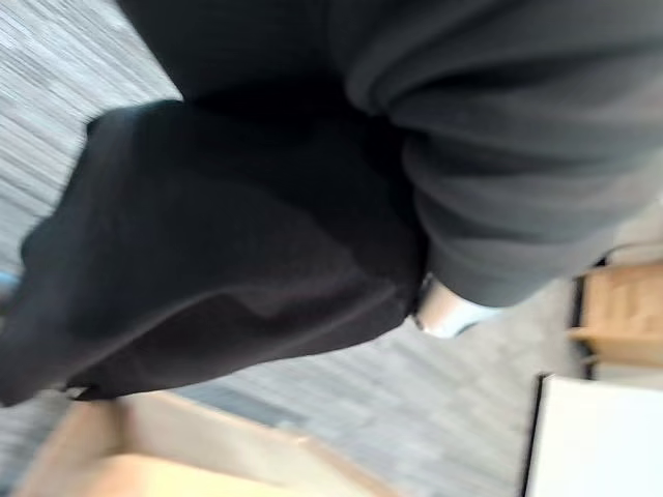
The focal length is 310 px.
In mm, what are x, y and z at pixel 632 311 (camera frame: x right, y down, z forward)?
(1561, 283, 1671)

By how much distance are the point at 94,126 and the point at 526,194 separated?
5.79 inches

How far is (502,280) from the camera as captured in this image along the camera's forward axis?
3.56 inches

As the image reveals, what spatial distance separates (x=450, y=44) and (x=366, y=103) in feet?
0.074

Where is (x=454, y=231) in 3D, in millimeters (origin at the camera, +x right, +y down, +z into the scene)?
(30, -7, 83)

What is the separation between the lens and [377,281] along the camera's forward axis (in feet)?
0.343

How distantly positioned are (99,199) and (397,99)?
12.9 cm

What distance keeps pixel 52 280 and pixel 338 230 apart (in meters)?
0.127

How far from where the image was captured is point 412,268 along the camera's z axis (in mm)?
107

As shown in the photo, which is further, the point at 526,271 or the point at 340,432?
the point at 340,432

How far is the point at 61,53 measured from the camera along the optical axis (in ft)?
1.790

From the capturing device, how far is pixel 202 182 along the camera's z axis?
108mm

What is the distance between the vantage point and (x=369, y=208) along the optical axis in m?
0.098

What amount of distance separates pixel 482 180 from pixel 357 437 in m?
1.007

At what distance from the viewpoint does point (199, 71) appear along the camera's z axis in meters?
0.088

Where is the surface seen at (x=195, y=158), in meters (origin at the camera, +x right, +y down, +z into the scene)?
(-0.046, -0.031, 0.099)

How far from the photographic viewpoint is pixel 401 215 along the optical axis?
0.100 m

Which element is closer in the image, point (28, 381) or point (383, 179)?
point (383, 179)

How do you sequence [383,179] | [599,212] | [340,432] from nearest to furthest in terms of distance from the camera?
[599,212]
[383,179]
[340,432]

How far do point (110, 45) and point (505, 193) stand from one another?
79.4 centimetres

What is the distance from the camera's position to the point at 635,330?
1616 mm

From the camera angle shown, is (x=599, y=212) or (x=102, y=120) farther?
(x=102, y=120)

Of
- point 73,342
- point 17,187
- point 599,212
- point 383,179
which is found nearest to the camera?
point 599,212
